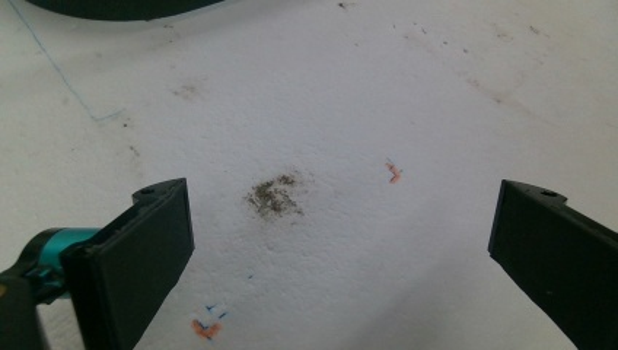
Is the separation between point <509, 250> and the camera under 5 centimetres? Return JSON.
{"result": false}
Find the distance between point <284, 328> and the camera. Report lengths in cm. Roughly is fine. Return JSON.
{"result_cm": 11}
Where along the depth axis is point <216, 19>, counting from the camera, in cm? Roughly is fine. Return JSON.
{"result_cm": 19}
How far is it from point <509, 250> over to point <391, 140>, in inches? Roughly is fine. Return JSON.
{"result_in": 3}
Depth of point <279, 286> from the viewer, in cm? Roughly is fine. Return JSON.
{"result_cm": 11}
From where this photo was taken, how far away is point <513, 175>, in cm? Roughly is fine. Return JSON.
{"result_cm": 16}
